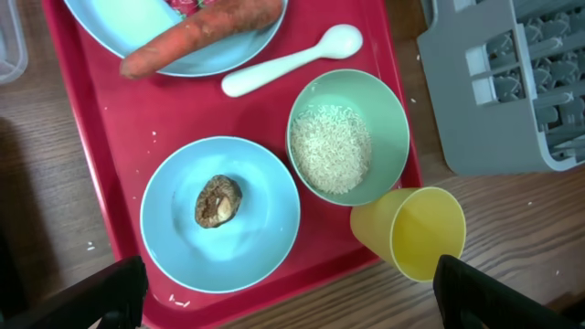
Prompt: Would shifting the gripper to the left, as the camera sees it, shrink its sideways misalignment with the yellow cup?
Response: no

Prompt: Hit the yellow cup sideways toward the nearest side edge of the frame. Which way is that, right or left?
Response: right

